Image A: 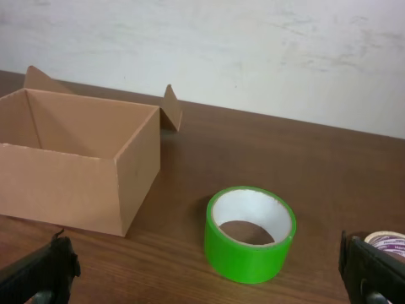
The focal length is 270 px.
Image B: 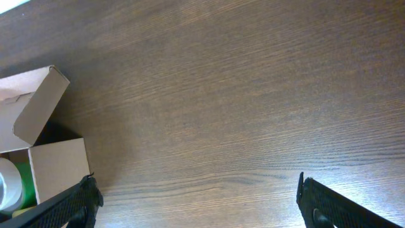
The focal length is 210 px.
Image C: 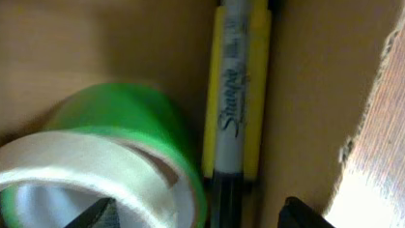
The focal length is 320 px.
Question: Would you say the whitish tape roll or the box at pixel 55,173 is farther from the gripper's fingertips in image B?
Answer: The whitish tape roll

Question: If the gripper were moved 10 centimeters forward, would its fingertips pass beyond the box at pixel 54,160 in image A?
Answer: No

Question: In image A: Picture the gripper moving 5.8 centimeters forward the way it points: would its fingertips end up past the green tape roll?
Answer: No

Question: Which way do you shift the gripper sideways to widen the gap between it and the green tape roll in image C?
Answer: Right

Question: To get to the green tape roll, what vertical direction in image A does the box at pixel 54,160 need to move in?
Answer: Down

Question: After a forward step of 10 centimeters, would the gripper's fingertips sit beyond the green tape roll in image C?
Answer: Yes

